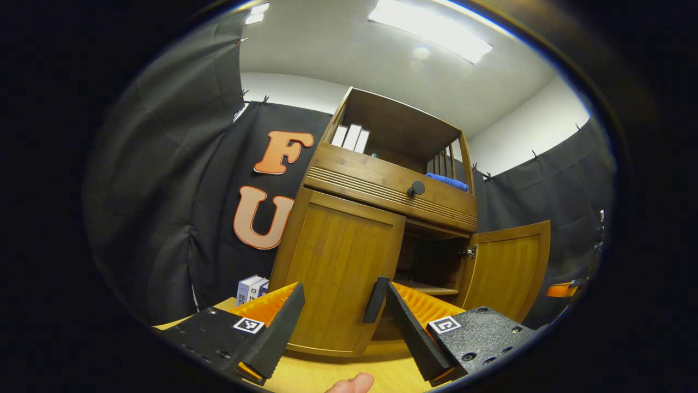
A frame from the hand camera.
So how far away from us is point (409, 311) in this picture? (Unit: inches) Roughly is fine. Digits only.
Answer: 4
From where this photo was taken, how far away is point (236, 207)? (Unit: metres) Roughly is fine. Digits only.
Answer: 0.74
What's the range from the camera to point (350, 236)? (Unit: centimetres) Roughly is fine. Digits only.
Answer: 39
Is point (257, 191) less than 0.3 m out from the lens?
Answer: no
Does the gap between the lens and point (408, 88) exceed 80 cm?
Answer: yes
